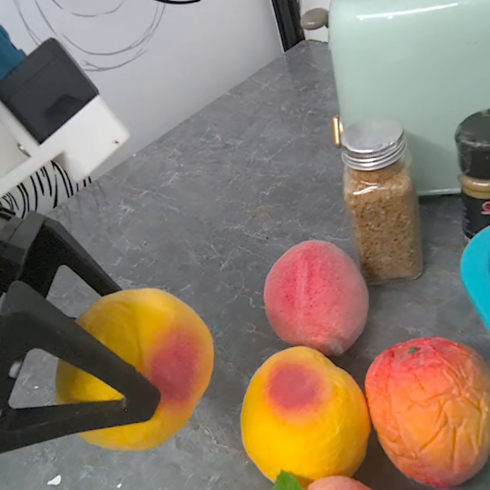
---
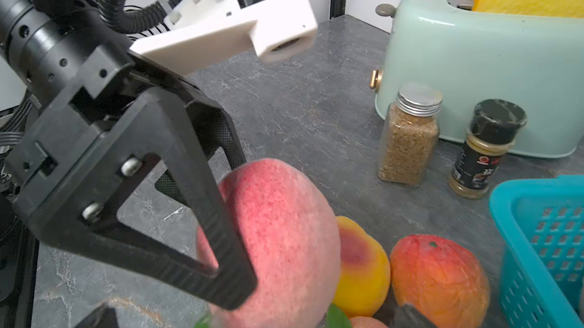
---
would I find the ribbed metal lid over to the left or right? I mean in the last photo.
Right
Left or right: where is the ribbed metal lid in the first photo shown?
Right
